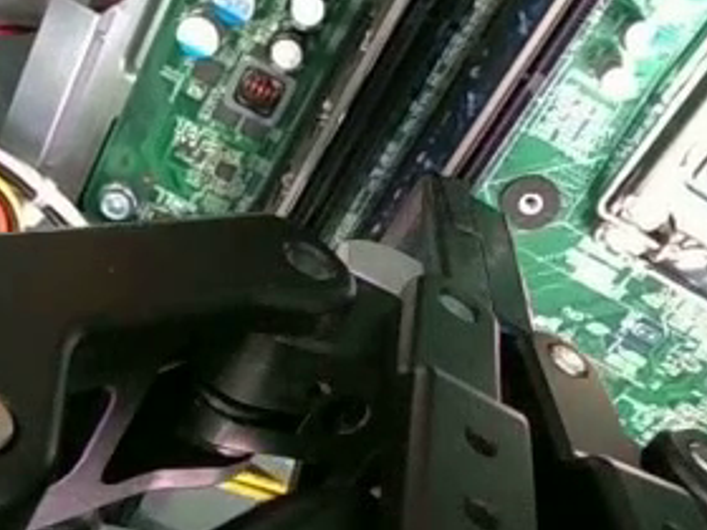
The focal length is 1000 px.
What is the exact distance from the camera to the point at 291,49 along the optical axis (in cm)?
18.0

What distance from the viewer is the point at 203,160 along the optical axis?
0.676 feet

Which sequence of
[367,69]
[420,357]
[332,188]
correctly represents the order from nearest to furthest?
1. [420,357]
2. [367,69]
3. [332,188]

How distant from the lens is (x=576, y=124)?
0.639 feet

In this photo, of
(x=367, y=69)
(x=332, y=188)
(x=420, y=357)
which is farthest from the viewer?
(x=332, y=188)

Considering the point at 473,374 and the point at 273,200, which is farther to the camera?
the point at 273,200

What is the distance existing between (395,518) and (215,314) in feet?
0.10

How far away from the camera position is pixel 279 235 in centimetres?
11.5

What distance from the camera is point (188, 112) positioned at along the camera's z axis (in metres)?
0.20

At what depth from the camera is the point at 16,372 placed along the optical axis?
0.08 meters

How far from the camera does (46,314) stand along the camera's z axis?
86mm

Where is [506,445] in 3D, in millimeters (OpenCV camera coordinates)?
(15, 17, 94)

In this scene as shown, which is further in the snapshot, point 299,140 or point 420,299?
point 299,140

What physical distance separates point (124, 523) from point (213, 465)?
16.9 centimetres

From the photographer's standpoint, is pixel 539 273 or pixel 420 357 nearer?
pixel 420 357

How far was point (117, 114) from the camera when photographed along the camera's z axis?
21.2cm

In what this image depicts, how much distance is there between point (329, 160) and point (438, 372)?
9.8 centimetres

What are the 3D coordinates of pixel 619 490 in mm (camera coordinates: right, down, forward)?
(26, 22, 96)

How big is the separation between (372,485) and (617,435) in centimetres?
3.8

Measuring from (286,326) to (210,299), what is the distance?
0.037 feet

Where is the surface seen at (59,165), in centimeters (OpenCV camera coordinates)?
(-6.3, -2.1, 21.7)

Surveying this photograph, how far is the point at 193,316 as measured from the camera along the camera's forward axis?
9.8 cm
